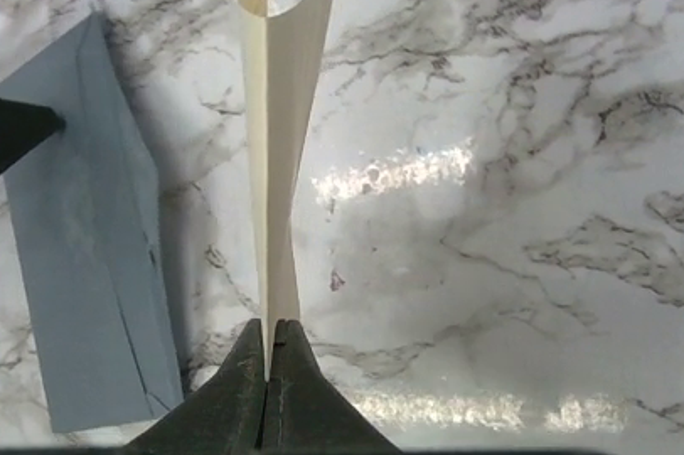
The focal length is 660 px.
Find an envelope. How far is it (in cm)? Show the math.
Location: (88, 228)
Endpoints: (56, 41), (125, 422)
Apparent span = sqrt((125 - 56)**2 + (422 - 41)**2) = 387 px
True span ~ 21.9 cm
Depth = focal length * true span / apparent span = 660 * 21.9 / 387 = 37.3 cm
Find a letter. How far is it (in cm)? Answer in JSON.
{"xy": [285, 144], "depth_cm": 14.1}
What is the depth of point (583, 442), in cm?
22.4
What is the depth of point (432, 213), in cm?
25.1
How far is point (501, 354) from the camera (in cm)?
23.8
